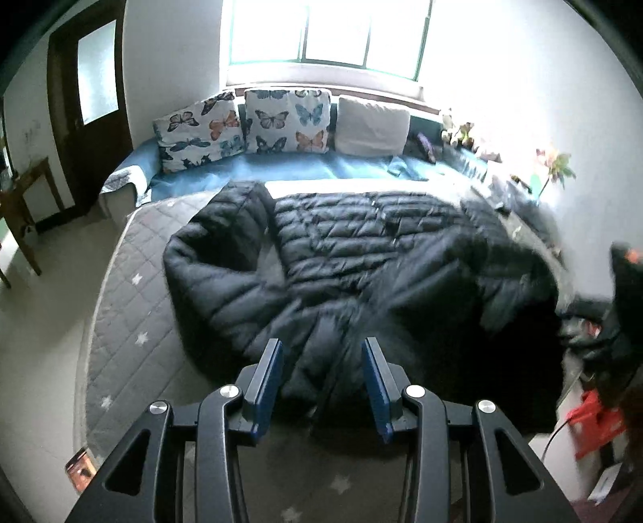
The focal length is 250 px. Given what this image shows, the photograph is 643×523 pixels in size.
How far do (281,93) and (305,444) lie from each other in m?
2.08

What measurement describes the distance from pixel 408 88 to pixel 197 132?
268.7 centimetres

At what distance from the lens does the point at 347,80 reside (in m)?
2.21

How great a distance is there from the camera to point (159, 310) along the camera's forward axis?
0.36 metres

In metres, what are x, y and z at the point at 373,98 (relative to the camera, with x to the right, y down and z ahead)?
(0.554, -1.895, 2.096)

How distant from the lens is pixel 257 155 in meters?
1.72

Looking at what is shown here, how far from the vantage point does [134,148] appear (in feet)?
5.17

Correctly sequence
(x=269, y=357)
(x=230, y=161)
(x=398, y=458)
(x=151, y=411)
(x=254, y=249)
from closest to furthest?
(x=151, y=411), (x=269, y=357), (x=398, y=458), (x=254, y=249), (x=230, y=161)

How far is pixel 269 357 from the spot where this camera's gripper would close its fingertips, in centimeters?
3.8

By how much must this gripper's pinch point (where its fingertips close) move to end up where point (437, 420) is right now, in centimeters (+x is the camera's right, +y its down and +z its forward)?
(3.6, 1.0, -6.9)

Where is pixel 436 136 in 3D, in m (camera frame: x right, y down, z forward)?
(1.210, -1.480, 2.104)

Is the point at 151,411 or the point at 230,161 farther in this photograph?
the point at 230,161

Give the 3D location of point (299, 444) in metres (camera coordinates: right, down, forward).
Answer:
(-0.027, 0.206, 0.255)

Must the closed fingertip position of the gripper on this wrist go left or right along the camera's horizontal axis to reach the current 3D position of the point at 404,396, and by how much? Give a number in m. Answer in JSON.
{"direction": "right", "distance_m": 0.029}

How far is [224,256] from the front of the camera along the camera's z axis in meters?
0.38

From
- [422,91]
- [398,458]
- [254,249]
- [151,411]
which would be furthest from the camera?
[422,91]

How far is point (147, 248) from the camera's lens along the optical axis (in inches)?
18.15

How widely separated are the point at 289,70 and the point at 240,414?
2976 mm

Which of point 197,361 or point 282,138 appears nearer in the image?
point 197,361

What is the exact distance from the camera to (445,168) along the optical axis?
1.97 m

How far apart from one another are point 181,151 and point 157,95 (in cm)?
69.3

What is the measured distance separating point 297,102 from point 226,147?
0.67m

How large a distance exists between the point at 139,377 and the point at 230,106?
6.408 ft

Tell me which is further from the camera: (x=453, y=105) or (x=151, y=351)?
(x=453, y=105)

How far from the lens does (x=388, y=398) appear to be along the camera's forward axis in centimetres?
7.6

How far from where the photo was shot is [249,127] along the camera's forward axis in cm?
162.3

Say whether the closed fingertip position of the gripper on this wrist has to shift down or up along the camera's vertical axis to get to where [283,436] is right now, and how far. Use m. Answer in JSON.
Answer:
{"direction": "down", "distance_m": 0.163}
